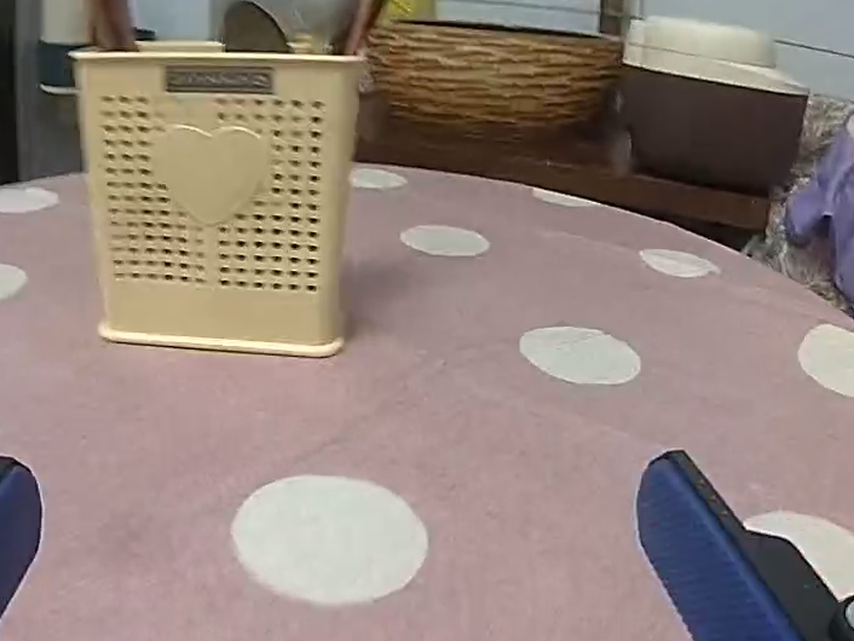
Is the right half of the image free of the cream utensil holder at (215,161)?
yes
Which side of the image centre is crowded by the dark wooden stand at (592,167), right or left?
right
